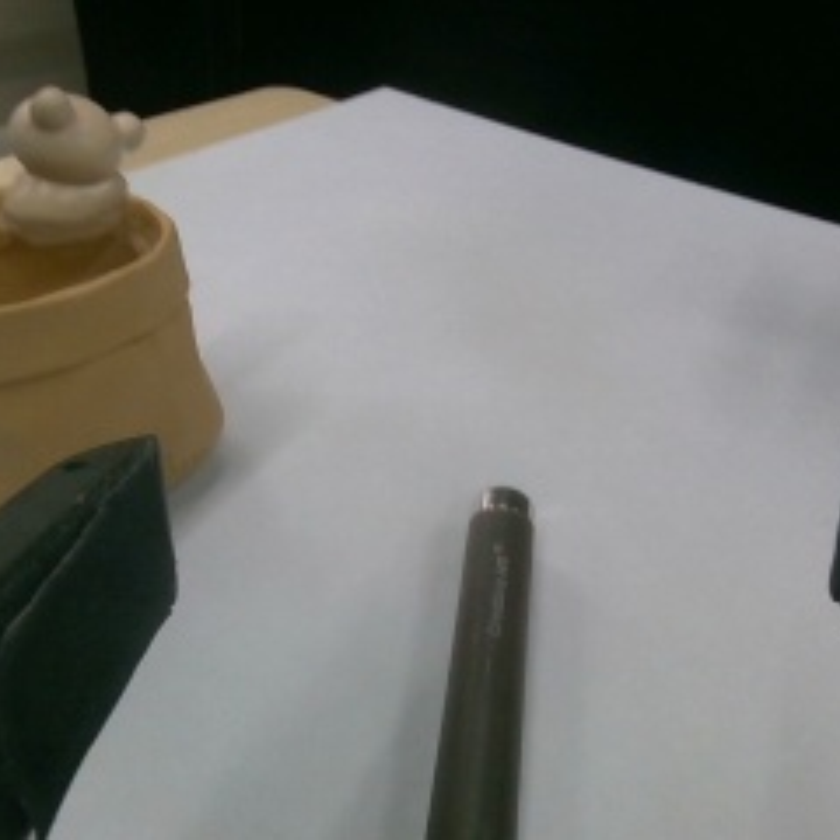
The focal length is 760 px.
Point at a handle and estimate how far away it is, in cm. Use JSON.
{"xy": [484, 666], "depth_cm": 17.8}
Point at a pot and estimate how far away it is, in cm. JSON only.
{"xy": [26, 344], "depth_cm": 16.9}
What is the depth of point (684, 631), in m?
0.215
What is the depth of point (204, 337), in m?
0.298
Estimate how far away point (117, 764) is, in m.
0.167
